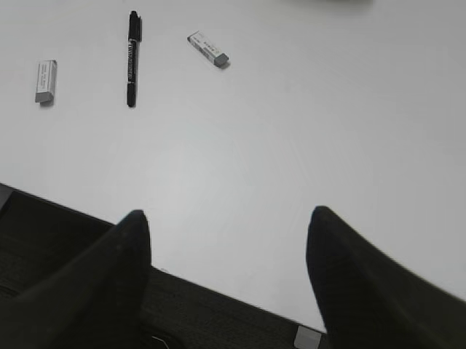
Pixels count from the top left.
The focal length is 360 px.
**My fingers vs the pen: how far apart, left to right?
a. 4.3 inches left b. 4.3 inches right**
a

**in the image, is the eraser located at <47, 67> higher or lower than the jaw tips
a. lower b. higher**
b

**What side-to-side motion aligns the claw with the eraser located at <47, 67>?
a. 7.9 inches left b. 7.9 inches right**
a

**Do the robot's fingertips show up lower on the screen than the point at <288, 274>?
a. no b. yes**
a

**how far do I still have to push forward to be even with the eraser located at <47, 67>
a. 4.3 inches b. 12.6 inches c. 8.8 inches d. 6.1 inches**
b

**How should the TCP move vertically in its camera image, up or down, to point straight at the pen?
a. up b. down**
a

